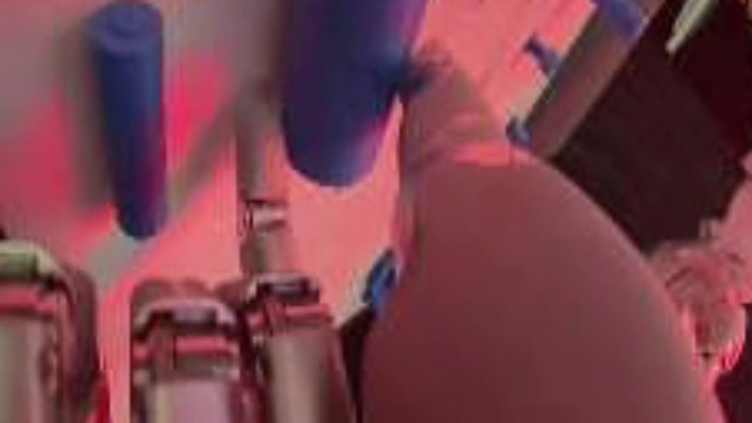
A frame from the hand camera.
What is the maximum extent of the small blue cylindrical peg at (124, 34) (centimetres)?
4.7cm
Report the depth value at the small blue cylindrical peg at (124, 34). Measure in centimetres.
7.5cm
